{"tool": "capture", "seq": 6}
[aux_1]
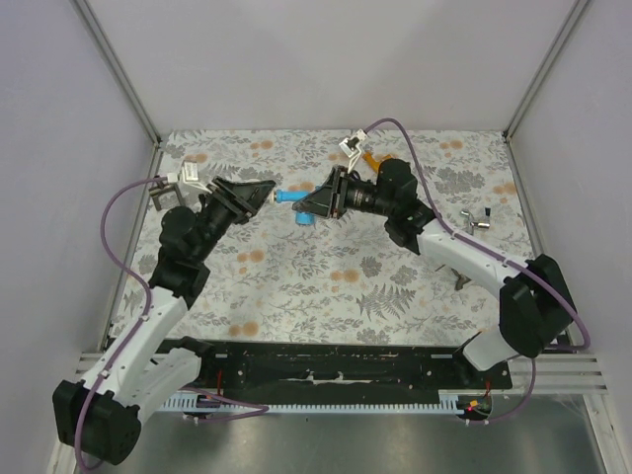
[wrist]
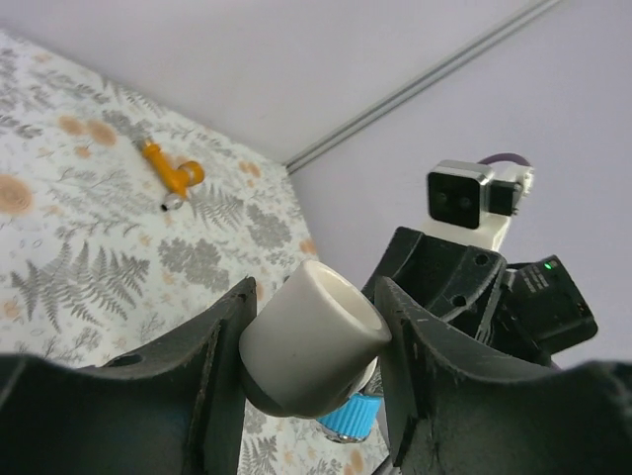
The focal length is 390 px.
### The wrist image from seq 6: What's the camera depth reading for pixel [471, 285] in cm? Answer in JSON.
{"answer_cm": 23.1}

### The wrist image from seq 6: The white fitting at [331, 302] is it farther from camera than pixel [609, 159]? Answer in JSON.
{"answer": false}

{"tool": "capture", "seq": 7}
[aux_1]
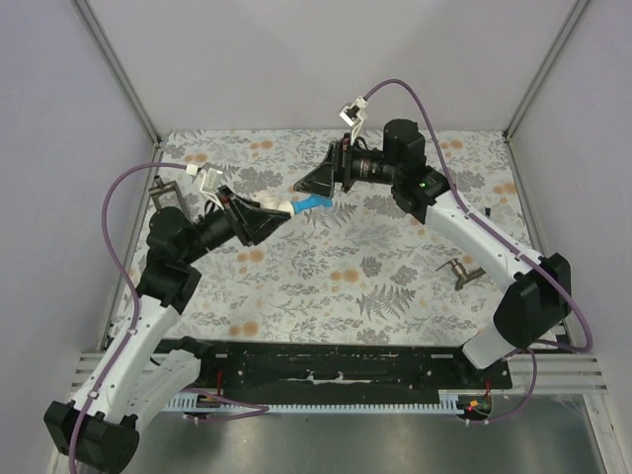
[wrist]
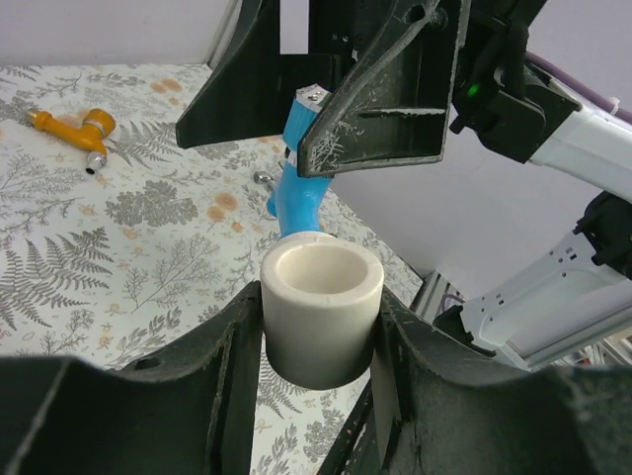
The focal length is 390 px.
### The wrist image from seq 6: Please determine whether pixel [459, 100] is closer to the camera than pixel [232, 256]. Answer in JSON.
{"answer": false}

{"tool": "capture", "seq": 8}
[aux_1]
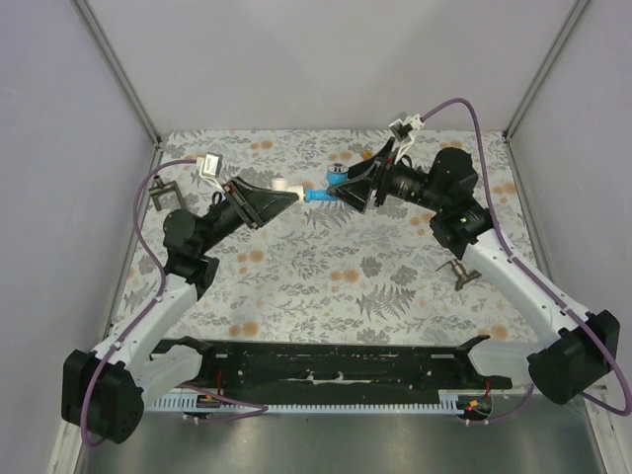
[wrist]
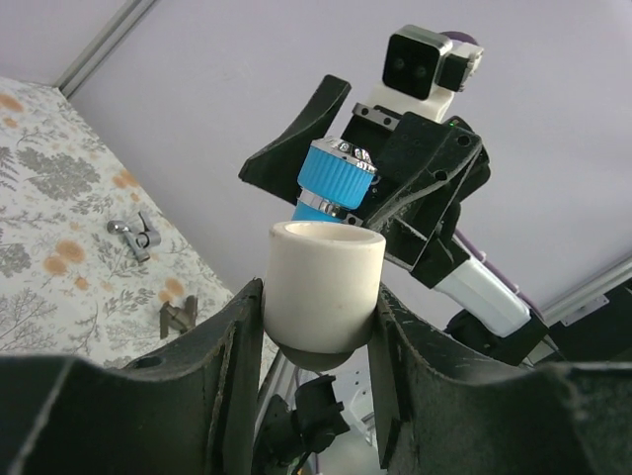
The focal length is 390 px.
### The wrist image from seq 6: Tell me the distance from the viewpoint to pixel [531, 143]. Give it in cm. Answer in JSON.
{"answer_cm": 78.5}

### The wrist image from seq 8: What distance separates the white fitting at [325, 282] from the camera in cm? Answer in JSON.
{"answer_cm": 10.1}

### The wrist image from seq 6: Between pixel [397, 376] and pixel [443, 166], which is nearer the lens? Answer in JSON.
{"answer": "pixel [397, 376]"}

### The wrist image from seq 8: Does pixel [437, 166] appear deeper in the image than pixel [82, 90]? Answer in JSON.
{"answer": false}

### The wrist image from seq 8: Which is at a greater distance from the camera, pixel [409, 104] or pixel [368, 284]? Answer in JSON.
{"answer": "pixel [409, 104]"}

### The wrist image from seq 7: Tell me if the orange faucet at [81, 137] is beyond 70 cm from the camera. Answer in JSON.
{"answer": false}

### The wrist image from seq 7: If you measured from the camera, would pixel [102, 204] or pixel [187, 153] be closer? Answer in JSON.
{"answer": "pixel [102, 204]"}

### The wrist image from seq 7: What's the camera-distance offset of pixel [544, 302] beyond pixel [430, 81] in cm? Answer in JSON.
{"answer_cm": 29.4}

